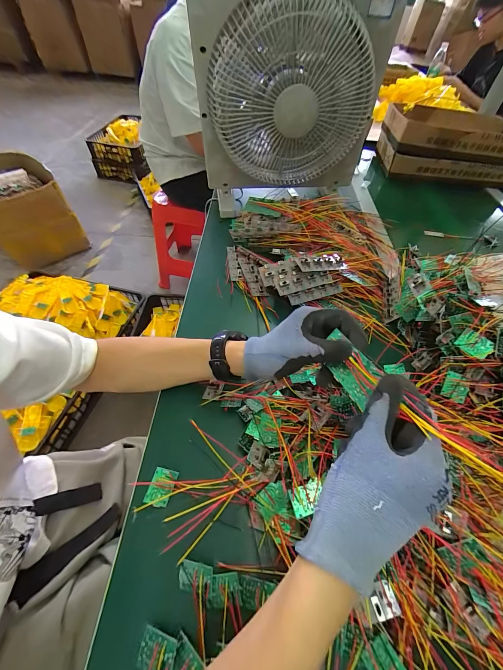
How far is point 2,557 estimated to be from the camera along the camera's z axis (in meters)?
0.335

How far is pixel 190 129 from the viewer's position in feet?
2.808

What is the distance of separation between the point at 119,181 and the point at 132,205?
0.878ft

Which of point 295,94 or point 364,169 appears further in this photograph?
point 364,169

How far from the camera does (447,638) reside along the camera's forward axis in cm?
24.8

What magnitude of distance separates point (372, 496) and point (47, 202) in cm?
187.0

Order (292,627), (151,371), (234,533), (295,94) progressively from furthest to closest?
(295,94)
(151,371)
(234,533)
(292,627)

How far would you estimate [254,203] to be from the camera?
58.2 centimetres

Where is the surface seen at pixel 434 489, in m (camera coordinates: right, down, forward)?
(0.119, 0.098, 0.182)

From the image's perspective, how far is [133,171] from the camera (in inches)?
82.68

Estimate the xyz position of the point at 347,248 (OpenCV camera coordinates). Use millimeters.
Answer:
(196, -177, 535)

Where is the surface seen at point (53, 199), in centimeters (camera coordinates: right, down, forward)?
(-101.8, -72.3, 148.3)

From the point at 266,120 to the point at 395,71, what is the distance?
1.743 meters

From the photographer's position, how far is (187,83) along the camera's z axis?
29.91 inches

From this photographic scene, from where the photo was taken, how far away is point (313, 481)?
29.9cm

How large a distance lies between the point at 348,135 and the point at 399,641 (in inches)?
29.57

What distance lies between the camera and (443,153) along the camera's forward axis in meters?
0.748

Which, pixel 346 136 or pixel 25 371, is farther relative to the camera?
pixel 346 136

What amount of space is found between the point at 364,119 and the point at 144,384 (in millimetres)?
646

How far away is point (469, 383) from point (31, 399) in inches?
21.14

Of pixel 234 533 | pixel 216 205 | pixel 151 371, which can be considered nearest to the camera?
pixel 234 533

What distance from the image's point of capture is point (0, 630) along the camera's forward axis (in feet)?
1.184

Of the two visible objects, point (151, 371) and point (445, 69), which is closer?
point (151, 371)
